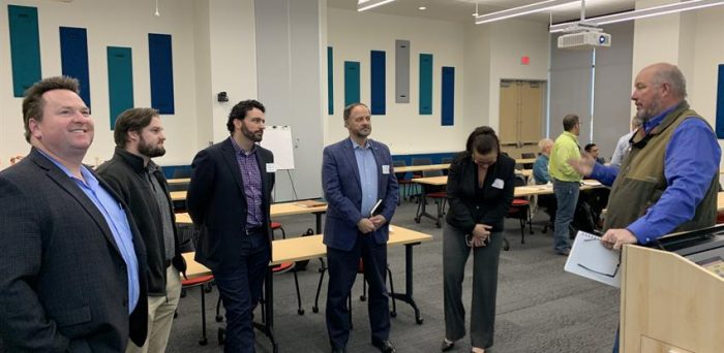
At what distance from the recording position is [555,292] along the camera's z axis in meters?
4.57

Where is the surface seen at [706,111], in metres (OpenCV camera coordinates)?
(5.75, -1.08, 9.02)

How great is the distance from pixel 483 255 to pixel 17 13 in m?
7.07

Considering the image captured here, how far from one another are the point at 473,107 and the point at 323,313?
812 centimetres

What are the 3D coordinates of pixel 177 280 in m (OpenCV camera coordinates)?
(-0.92, 0.52, 2.69)

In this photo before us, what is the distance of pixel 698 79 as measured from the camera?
9086mm

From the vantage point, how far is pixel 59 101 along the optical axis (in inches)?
61.5

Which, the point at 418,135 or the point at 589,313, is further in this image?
the point at 418,135

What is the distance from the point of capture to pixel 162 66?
8.14 m

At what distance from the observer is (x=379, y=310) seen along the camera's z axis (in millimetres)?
3273

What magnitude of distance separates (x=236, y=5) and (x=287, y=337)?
221 inches

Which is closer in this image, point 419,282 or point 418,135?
point 419,282

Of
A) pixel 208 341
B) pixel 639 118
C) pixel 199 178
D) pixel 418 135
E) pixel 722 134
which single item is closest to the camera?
pixel 639 118

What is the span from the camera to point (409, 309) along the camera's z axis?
4129 millimetres

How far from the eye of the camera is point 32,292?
1392 mm

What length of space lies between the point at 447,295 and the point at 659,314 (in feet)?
5.73

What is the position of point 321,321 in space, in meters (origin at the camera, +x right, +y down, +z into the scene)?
(-0.29, 1.05, 3.90)

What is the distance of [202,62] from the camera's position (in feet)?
26.5

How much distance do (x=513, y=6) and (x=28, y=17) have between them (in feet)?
25.1

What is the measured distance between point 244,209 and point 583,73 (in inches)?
392

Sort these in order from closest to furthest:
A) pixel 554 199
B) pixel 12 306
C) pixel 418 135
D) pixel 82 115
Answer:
pixel 12 306
pixel 82 115
pixel 554 199
pixel 418 135

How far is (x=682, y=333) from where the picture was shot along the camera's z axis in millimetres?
1462

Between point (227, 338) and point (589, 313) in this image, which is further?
point (589, 313)
